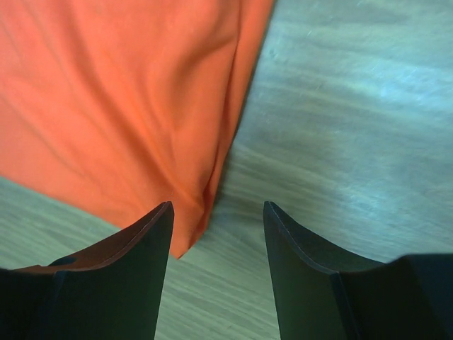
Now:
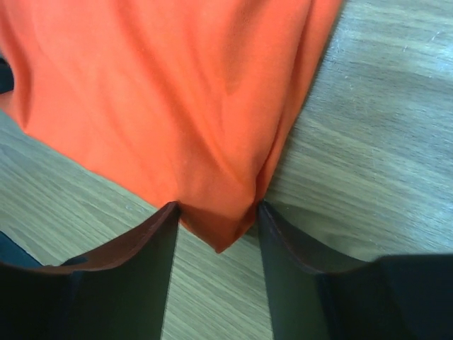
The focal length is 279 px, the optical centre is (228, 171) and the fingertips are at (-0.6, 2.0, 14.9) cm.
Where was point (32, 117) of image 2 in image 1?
out of view
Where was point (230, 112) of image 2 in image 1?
[178, 144]
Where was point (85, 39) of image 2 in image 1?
[45, 83]
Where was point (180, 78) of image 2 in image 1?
[135, 117]
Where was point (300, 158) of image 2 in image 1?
[236, 176]
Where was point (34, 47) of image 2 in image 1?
out of view
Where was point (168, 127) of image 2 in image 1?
[125, 157]
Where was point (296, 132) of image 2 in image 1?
[231, 156]
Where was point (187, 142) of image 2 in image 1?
[145, 168]
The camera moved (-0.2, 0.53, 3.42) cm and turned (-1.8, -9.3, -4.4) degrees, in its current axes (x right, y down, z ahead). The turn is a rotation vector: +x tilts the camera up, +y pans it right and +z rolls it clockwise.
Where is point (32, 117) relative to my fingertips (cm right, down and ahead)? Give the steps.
In image 1: out of view, so can't triangulate
Estimated depth ≈ 20.4 cm
Right of the camera ≈ -14.6 cm
Down from the camera ≈ -4.0 cm
Offset = (right, down, depth) − fingertips = (-14.6, -4.0, 20.4) − (-0.6, 2.0, 14.9) = (-14.0, -6.0, 5.5) cm
Between the fingers? no
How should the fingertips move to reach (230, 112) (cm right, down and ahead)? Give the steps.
In image 1: (178, 144)
Lens distortion: small
With the camera's turn undone = (178, 144) rotated by (1.8, 9.3, 4.4) degrees = (226, 134)
Shift in y = 134 − 112 = 22 px
Pixels from centre = 134 − 171 = -37 px
Depth = (focal length × move down − pixels from centre × move ahead) / shift = (279 × 0.53 − (-37) × 3.42) / 22 = (147.87 − (-126.54)) / 22 = 274.41 / 22 = 12.5 cm
Right of the camera = (x − centre x) × depth / focal length = (230 − 228) × 12.5 / 279 = 0.1 cm
Down from the camera = (y − centre y) × depth / focal length = (112 − 171) × 12.5 / 279 = -2.6 cm
Offset = (right, down, depth) − fingertips = (0.1, -2.6, 12.5) − (-0.6, 2.0, 14.9) = (0.7, -4.6, -2.4) cm
Between the fingers? no
